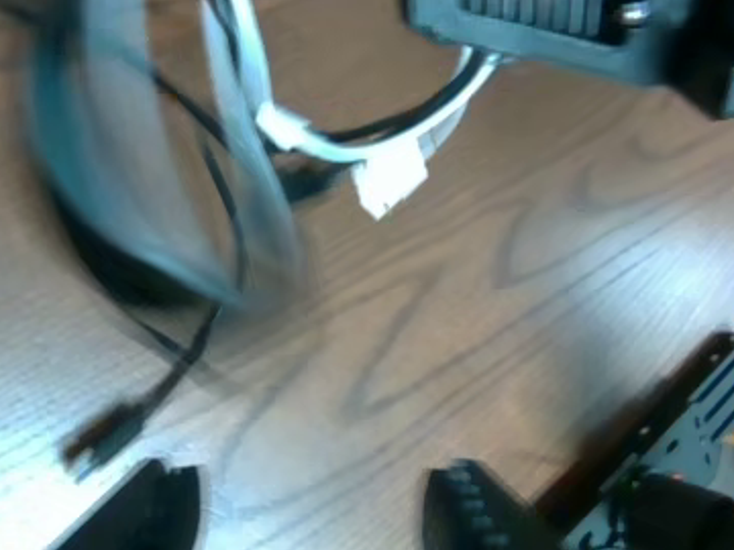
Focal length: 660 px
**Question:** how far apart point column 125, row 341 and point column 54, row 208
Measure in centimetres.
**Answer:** About 7.2 centimetres

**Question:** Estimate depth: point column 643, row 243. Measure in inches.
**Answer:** About 21.5 inches

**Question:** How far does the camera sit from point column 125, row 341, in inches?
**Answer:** About 12.5 inches

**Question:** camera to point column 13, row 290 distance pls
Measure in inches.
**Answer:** About 11.3 inches

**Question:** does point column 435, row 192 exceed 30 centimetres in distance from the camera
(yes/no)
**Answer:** Yes

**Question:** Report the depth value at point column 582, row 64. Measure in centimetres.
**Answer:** About 19.8 centimetres

